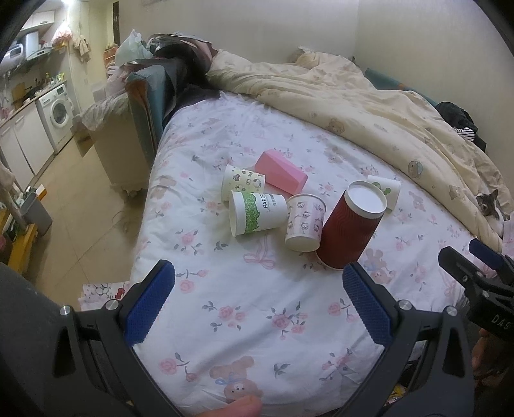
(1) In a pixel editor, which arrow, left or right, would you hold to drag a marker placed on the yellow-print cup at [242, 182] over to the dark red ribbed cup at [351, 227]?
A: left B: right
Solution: B
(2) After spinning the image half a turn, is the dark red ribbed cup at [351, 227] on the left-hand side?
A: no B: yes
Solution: B
